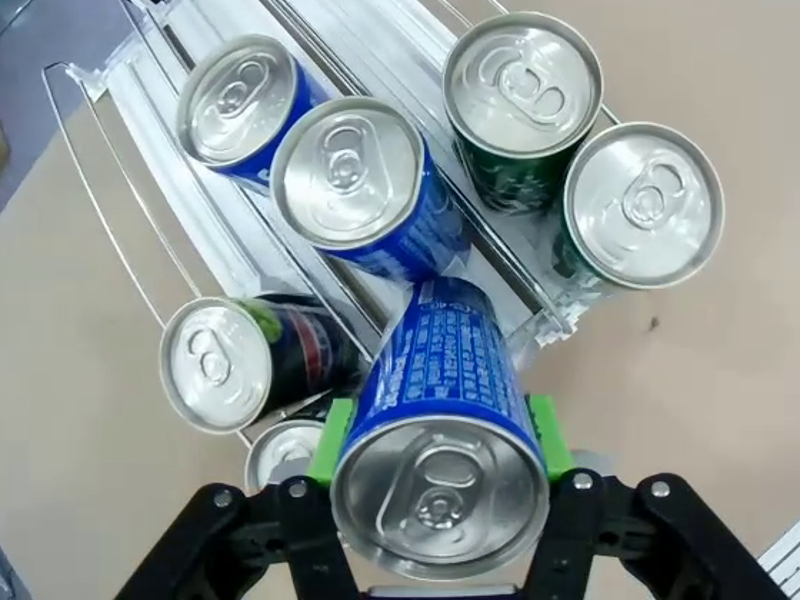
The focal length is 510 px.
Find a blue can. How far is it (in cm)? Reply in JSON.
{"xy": [439, 489], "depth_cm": 10.3}
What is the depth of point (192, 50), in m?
0.324
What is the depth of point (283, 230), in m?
0.305
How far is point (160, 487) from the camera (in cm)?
30.9
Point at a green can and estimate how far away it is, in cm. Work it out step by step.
Position in the image: (522, 86)
Edges: (443, 74), (579, 141)
Size in pixels = √((579 − 443)² + (141 − 74)²) = 152 px
Physical size ≈ 4.9 cm
Depth = focal length × physical size ÷ size in pixels = 510 × 4.9 ÷ 152 = 16.4 cm
